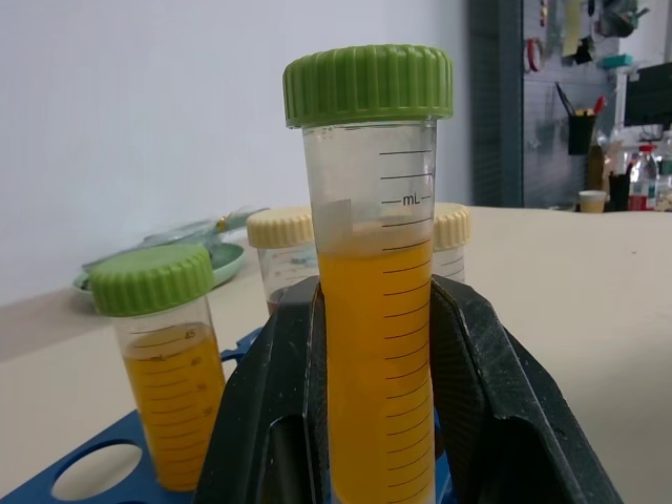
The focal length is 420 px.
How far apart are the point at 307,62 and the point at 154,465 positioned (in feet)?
0.434

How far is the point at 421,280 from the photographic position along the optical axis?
85 mm

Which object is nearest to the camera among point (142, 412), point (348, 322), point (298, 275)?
point (348, 322)

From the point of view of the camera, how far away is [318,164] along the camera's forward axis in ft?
0.271

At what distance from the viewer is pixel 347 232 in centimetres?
8.1

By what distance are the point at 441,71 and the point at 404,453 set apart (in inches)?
3.19

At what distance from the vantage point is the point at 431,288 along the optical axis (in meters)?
0.089

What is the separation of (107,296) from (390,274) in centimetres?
8.1

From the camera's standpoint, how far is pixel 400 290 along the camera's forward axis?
82 millimetres

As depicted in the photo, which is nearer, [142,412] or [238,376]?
[238,376]

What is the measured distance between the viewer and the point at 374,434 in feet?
0.304

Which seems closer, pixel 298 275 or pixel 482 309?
pixel 482 309

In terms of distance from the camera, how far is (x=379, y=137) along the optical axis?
0.251 ft

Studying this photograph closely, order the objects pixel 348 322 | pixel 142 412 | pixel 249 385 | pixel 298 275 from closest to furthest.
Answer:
pixel 249 385
pixel 348 322
pixel 142 412
pixel 298 275

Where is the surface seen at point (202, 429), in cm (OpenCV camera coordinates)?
(-4.4, 5.7, 13.4)

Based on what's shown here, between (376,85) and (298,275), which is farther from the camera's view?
(298,275)

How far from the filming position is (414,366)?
9.0cm

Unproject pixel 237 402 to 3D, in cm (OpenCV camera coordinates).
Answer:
(-1.5, 2.1, 6.0)

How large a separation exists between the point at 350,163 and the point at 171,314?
0.248 feet

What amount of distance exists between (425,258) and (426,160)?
0.020 m

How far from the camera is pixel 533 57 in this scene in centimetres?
113.3

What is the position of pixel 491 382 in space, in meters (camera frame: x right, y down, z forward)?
(0.023, 0.019, 0.061)

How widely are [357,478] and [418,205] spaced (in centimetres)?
6.5
